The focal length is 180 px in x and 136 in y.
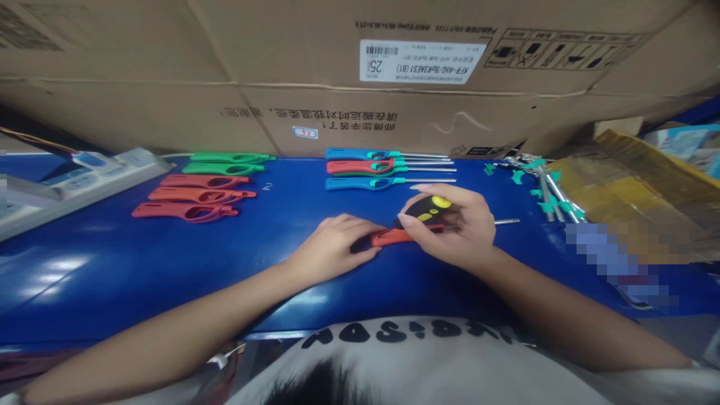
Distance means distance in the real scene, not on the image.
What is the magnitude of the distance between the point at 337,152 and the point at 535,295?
15.87 inches

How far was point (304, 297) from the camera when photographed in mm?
245

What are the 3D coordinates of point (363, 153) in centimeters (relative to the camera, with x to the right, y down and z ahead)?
(-0.5, -13.3, 37.1)

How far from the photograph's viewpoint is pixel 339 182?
344 mm

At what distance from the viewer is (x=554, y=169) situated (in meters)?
0.386

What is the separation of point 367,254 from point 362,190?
16.0 cm

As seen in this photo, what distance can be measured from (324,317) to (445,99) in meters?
0.436

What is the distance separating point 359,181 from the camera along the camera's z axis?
13.84 inches

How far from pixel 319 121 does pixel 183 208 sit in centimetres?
30.1

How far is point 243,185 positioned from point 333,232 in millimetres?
240

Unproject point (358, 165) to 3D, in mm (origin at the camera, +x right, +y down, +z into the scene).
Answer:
(-15, -94, 350)

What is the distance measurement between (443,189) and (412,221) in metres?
0.047

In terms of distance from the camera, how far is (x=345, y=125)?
12.56 inches

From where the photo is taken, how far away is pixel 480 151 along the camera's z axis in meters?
0.400

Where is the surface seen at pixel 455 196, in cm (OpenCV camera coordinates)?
(6.9, -0.6, 13.9)

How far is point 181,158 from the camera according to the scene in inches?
14.73

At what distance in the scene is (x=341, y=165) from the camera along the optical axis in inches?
13.62

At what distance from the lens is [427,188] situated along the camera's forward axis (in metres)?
0.145
